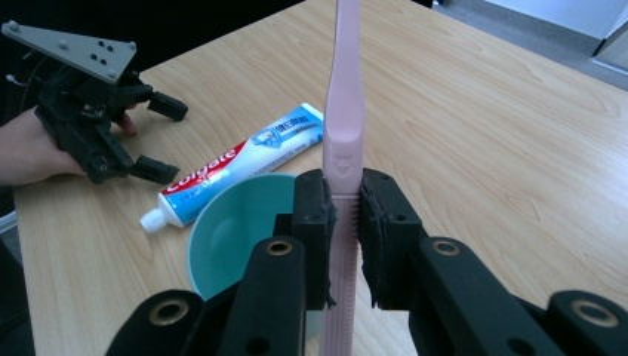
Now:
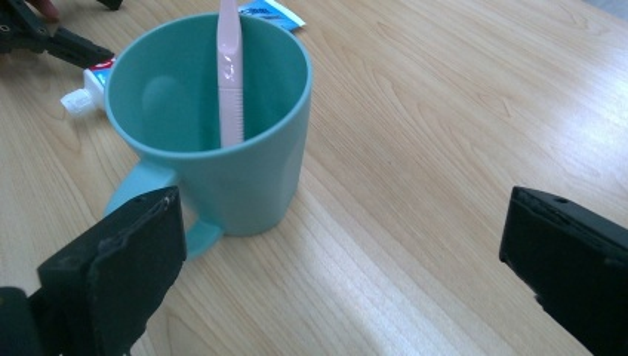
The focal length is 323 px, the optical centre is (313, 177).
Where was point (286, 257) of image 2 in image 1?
out of view
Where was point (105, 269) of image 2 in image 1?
on the gripper
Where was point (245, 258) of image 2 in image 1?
out of view
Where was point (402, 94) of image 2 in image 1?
[431, 197]
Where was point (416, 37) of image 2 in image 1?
[444, 135]
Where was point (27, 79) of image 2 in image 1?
[113, 191]
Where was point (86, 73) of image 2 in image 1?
[159, 196]
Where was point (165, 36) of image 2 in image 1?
[226, 199]
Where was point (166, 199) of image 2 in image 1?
on the gripper
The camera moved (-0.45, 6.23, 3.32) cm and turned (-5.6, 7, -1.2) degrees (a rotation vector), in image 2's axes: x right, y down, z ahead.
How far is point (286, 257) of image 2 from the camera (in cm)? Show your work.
Same point in image 1: out of view, so can't triangulate
Estimated depth ~ 19.8 cm
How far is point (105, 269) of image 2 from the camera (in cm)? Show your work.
Same point in image 1: it moves with the camera, so can't triangulate
Estimated depth ~ 5.6 cm
